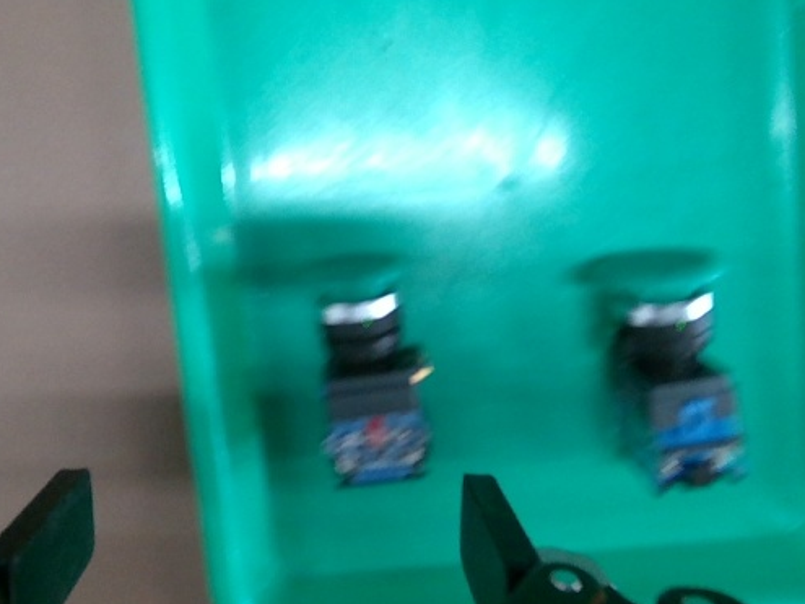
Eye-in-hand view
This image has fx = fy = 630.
How far is the green tray @ (452, 64) displaced sideways from the gripper fingers (cm)? Leave out the unit. Positive means right.

+6.0

State the up/down offset of the green tray @ (452, 64) from the gripper's pointing line in the gripper's frame. Report lengths in cm. Leave out the unit. Use signs: + is down.

-12.4

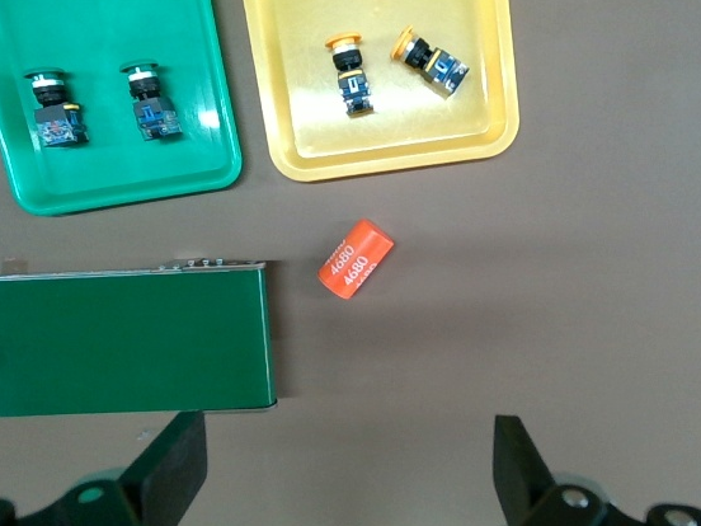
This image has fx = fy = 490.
How far is the yellow tray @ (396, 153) displaced sideways from the gripper fingers (cm)? Leave out the unit. Count right as positive.

+2.5

State the up/down offset of the yellow tray from the gripper's pointing line in the gripper's frame. Report lengths in cm. Leave out the unit. Use signs: + is down.

-11.9

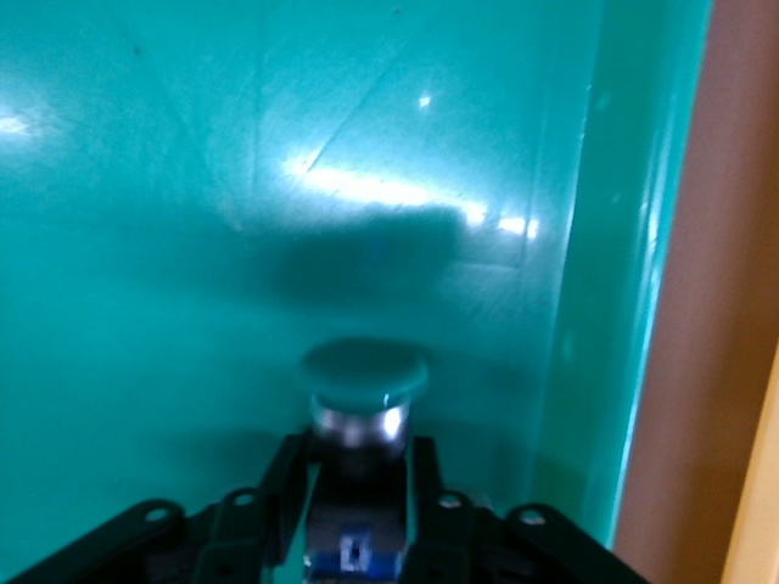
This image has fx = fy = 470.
How far is the green button @ (364, 389) displaced sideways from the gripper fingers (cm)? Leave out the unit. Count right as positive.

+0.3

State the up/down offset of the green button @ (364, 389) from the gripper's pointing line in the gripper's frame. Report lengths in cm. Leave out the unit. Positive means down.

-3.6

